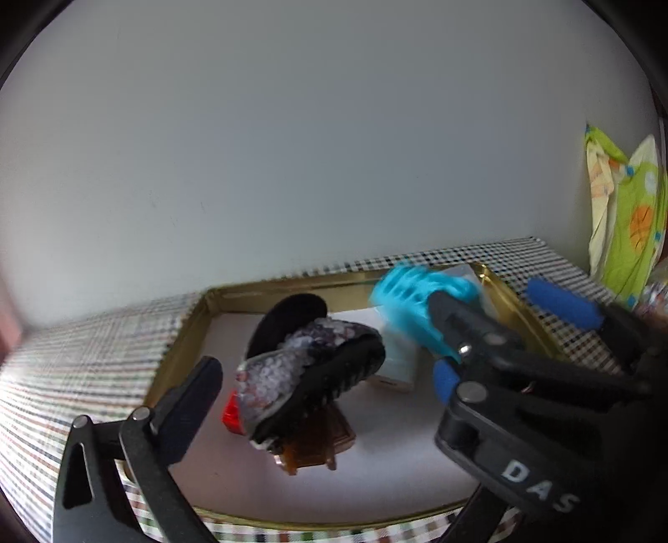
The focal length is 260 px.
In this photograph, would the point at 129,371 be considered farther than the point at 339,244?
No

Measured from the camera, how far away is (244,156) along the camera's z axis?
375 millimetres

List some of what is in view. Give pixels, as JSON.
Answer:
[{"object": "black disc", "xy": [292, 322]}, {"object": "brown clip", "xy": [322, 447]}, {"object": "gold-rimmed tin tray", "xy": [184, 334]}]

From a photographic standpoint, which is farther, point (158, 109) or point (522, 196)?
point (522, 196)

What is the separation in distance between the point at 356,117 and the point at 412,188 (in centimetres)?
16.5

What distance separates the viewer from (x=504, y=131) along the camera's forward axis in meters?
0.375

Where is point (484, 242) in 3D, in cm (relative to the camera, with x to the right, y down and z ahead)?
(36.4, -9.8, 50.6)

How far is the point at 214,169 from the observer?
0.379 m

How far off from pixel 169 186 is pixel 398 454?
0.512 metres

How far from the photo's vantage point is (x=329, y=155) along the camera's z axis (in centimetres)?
39.0

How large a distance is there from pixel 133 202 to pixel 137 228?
0.184 feet

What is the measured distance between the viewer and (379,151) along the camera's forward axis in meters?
0.394

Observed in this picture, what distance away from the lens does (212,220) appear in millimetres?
422

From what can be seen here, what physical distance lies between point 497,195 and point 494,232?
0.294 feet

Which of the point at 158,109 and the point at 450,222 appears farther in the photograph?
the point at 450,222

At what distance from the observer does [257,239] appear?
0.447 m

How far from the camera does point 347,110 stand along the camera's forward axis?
0.353m

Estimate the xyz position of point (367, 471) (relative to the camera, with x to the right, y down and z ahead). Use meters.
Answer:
(0.030, 0.138, 0.152)
